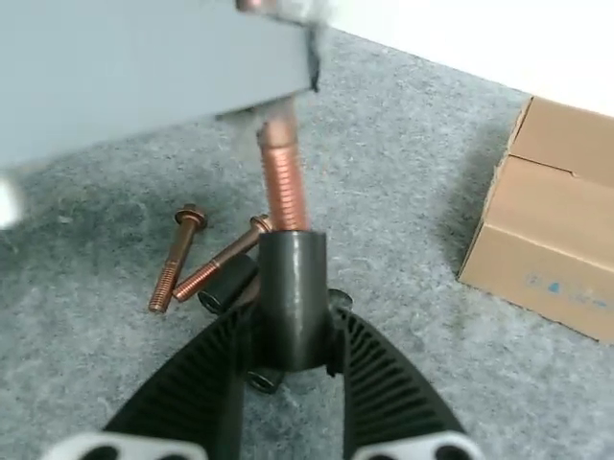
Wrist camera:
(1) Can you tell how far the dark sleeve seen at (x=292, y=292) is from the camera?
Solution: Roughly 11.4 centimeters.
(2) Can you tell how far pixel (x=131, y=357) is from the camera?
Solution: Roughly 22.0 centimeters.
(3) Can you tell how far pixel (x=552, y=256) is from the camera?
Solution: Roughly 21.8 centimeters.
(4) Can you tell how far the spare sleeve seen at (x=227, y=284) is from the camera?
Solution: Roughly 23.9 centimeters.
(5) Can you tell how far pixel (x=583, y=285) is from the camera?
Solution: Roughly 21.9 centimeters.
